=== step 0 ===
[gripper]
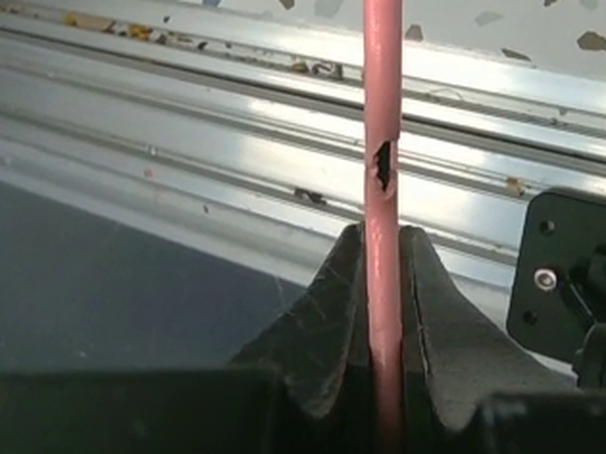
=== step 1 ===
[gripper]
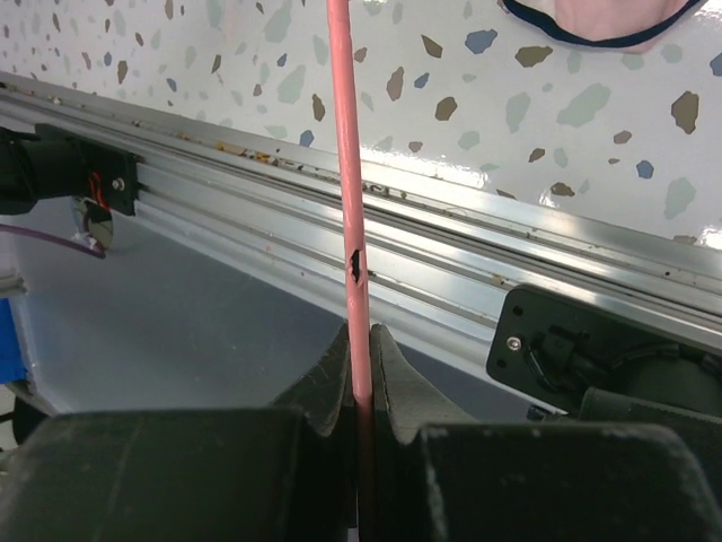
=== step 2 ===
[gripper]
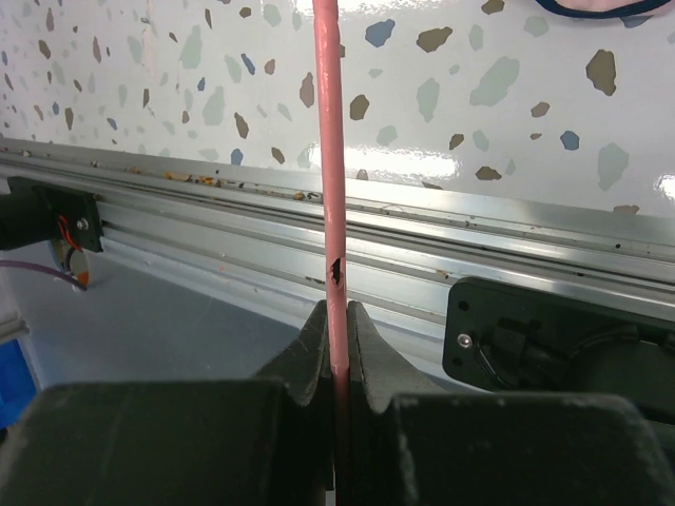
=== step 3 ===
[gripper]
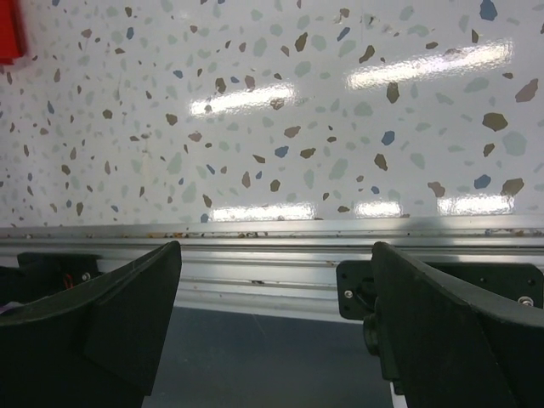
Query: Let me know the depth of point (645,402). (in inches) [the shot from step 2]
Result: approximately 6.2 inches
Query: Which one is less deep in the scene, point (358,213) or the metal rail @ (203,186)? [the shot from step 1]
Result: point (358,213)
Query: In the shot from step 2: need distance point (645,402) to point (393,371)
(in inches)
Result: approximately 5.2 inches
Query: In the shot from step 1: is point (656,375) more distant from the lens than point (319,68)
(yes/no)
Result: no
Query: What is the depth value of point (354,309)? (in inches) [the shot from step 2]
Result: approximately 5.1 inches
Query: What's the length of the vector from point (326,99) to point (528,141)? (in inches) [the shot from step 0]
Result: approximately 4.0 inches
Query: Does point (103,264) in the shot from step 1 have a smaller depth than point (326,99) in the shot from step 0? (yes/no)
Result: no
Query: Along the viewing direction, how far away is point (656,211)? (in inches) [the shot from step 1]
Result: approximately 9.2 inches
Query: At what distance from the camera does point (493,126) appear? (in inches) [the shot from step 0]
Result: approximately 12.6 inches
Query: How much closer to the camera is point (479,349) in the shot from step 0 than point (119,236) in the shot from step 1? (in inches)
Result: 17.6 inches
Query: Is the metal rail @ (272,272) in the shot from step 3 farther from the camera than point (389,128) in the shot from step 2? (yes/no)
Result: yes
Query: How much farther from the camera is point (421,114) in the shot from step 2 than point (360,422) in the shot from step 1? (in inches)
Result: 6.1 inches
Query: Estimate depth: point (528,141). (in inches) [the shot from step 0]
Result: approximately 12.3 inches
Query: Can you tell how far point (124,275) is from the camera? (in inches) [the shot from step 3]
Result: approximately 3.9 inches
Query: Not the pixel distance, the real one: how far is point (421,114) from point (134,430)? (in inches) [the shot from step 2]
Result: approximately 9.1 inches
